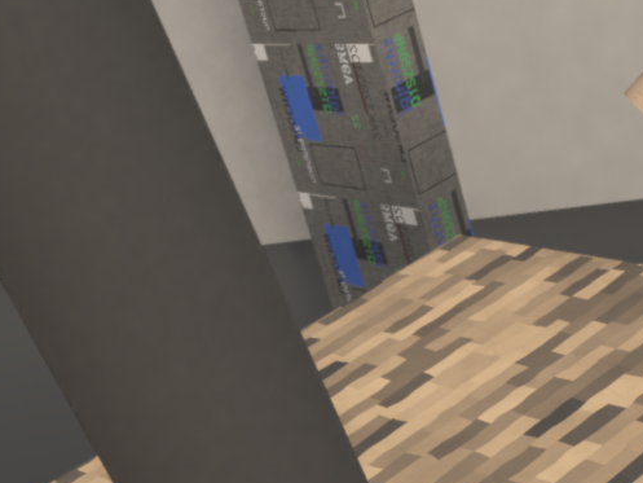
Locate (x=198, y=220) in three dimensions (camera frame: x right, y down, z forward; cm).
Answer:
(-3.6, -0.6, 39.2)

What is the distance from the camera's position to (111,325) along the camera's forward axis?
39.0 cm

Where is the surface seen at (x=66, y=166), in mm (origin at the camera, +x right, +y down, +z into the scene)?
(-69, -20, 369)

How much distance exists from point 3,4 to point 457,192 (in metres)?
1.599

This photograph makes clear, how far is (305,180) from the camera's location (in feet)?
6.816

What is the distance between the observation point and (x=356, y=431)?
3.138 ft

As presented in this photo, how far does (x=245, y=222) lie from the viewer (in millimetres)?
417

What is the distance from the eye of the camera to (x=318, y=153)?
2.018m

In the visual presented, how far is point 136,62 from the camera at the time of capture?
0.374 m

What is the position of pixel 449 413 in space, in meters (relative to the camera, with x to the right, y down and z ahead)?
(0.089, 0.120, 0.943)

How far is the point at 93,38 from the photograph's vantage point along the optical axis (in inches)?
14.32

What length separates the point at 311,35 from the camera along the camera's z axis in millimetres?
1903

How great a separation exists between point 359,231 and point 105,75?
1.663 metres

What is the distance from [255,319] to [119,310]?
0.044m

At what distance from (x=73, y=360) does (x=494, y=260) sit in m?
0.795

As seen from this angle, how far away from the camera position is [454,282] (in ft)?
3.761
